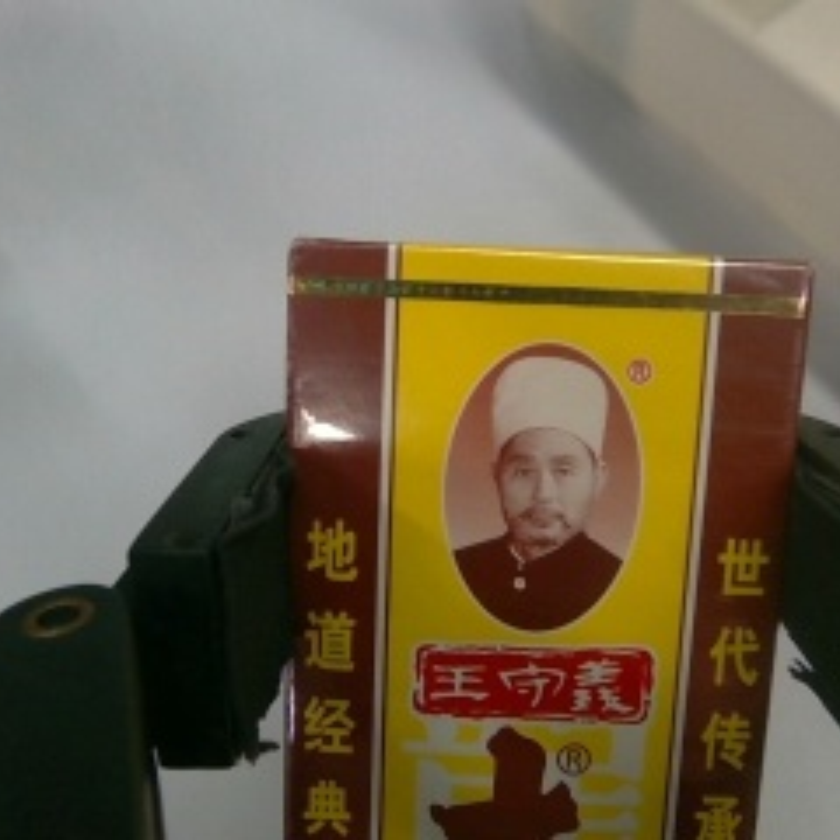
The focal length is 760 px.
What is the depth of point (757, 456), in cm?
8.4
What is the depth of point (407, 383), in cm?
8.4
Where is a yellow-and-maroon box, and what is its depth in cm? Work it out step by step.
Position in the image: (547, 393)
Edge pixels: (294, 537), (780, 558)
Size in the image = √((780 - 294)² + (558 - 537)²) = 486 px
Real size ≈ 5.5 cm
Distance = focal length × real size / size in the image = 760 × 5.5 / 486 = 8.6 cm
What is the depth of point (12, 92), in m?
0.22
